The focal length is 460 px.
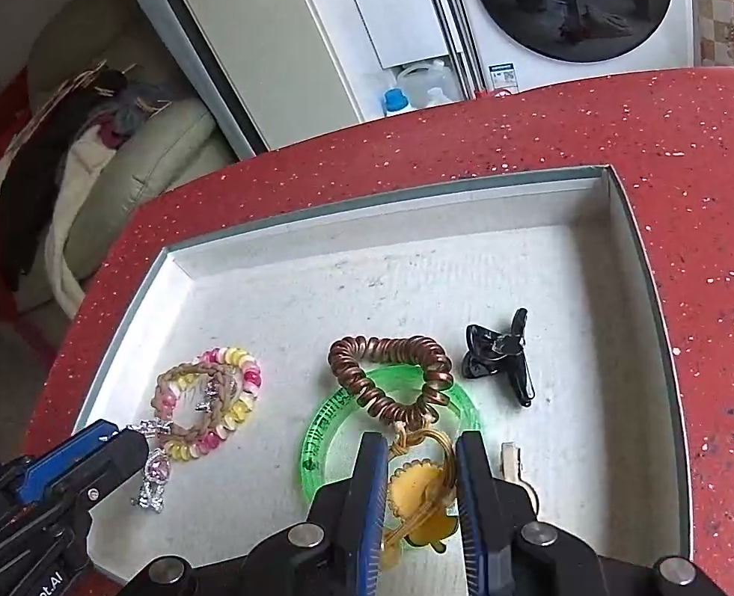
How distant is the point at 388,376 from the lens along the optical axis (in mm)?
185

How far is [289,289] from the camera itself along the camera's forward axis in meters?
0.272

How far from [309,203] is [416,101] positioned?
3.104 feet

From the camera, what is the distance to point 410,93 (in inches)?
45.94

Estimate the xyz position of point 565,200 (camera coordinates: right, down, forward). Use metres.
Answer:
(0.098, -0.051, 0.213)

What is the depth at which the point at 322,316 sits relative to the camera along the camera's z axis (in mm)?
245

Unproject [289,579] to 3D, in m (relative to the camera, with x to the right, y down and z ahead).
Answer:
(-0.014, 0.047, 0.067)

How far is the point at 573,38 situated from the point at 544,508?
1.182m

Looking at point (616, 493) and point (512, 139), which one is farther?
point (512, 139)

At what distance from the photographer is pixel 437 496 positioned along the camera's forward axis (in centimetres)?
11.4

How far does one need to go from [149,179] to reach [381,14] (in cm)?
72.3

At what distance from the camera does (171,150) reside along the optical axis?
2.981ft

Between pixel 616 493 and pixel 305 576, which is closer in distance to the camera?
pixel 305 576

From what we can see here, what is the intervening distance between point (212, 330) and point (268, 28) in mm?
822

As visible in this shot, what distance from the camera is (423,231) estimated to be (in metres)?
0.251

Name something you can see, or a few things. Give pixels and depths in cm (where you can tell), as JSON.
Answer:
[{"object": "gold ring charm", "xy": [423, 480]}, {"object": "pale clip", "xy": [513, 461], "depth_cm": 15.3}]

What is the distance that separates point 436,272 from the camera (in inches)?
9.28

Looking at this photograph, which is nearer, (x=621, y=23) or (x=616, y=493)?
(x=616, y=493)
